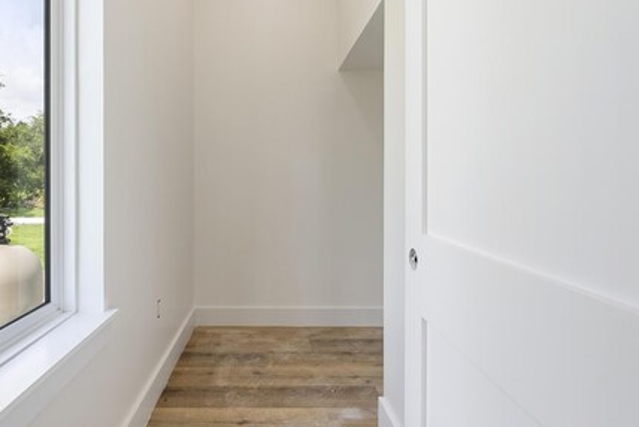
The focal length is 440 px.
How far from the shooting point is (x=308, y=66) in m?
3.24

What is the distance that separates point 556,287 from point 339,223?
2763 millimetres

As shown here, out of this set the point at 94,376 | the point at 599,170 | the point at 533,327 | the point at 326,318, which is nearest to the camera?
the point at 599,170

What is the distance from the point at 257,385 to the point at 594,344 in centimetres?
207

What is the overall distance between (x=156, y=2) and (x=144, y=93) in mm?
541

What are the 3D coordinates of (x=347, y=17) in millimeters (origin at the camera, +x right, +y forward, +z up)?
(171, 2820, 1277)

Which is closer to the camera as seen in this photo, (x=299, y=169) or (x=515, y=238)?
(x=515, y=238)

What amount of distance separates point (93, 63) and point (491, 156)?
124 cm

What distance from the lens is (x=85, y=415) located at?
132 cm

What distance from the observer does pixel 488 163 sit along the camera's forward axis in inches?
31.8

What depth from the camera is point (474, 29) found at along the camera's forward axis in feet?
2.74

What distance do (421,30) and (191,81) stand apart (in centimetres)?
241

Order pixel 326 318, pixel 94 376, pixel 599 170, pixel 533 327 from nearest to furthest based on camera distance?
1. pixel 599 170
2. pixel 533 327
3. pixel 94 376
4. pixel 326 318

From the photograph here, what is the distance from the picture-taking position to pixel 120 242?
156cm

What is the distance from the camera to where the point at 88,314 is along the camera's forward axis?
4.62 feet

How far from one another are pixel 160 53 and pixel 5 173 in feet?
4.23

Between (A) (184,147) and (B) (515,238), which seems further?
(A) (184,147)

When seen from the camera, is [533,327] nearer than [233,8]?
Yes

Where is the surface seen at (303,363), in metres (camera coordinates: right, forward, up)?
(-0.11, 2.72, -0.87)

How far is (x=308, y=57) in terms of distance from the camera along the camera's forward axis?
3.23m

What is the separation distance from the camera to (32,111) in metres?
1.22

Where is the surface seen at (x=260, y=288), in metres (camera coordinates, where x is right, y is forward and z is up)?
(-0.46, 3.35, -0.55)

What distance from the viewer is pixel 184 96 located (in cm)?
282
